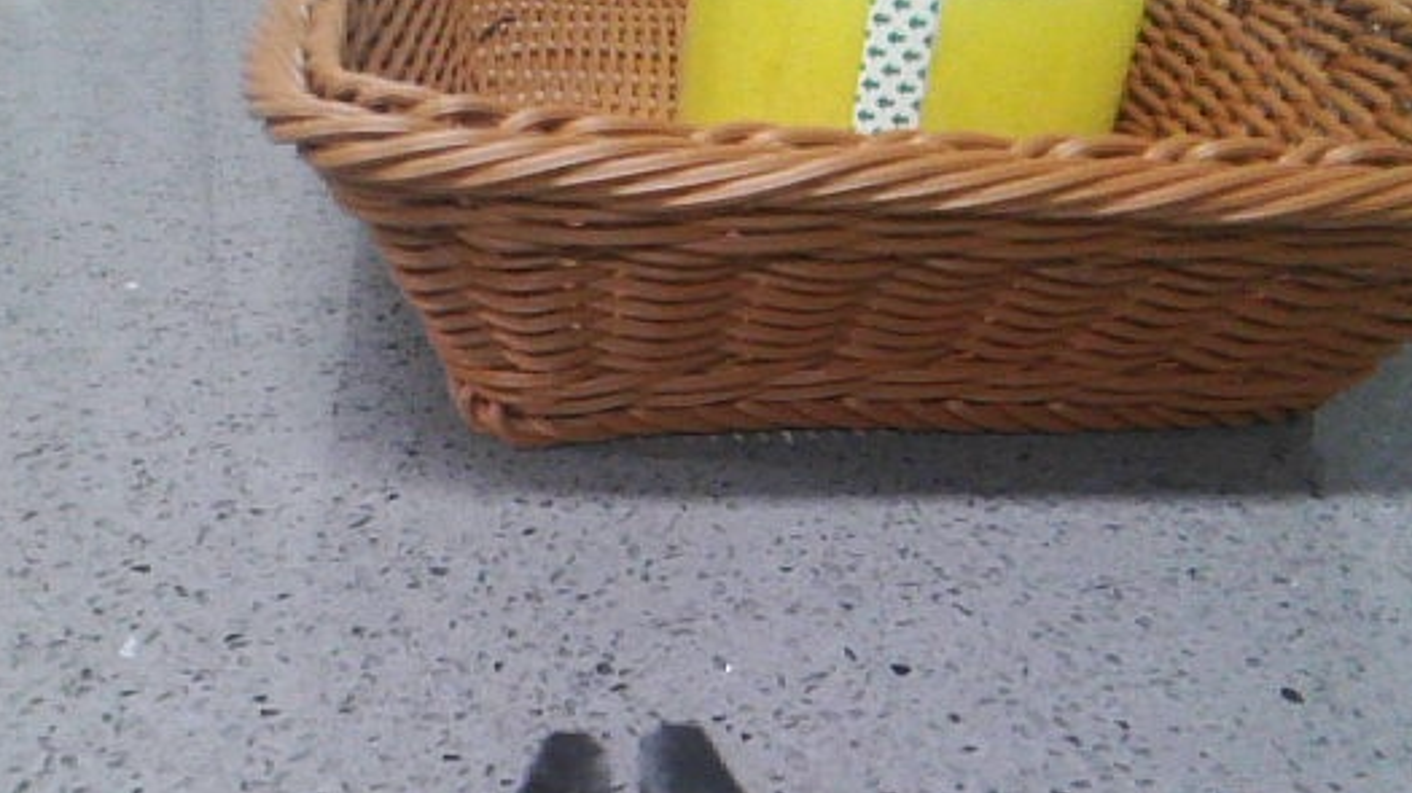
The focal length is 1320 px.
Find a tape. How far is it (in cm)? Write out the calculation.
Pixel: (883, 25)
Edge pixels: (687, 28), (1139, 28)
Span in pixels = 1139 − 687 = 452 px
True span ≈ 10.5 cm
Depth = focal length × true span / span in pixels = 1320 × 10.5 / 452 = 30.7 cm
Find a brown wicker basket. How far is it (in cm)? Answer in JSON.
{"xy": [622, 270], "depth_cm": 20.3}
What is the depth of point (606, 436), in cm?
24.7
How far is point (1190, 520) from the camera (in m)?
0.242
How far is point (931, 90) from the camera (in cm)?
29.2
